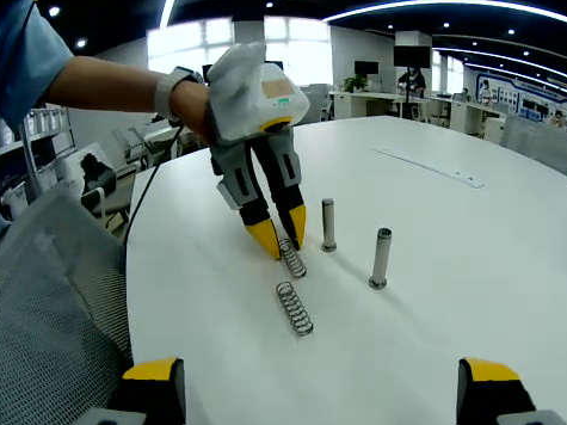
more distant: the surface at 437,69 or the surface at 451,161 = the surface at 437,69
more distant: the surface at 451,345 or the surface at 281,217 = the surface at 281,217
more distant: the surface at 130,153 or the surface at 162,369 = the surface at 130,153
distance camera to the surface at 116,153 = 321.5 cm
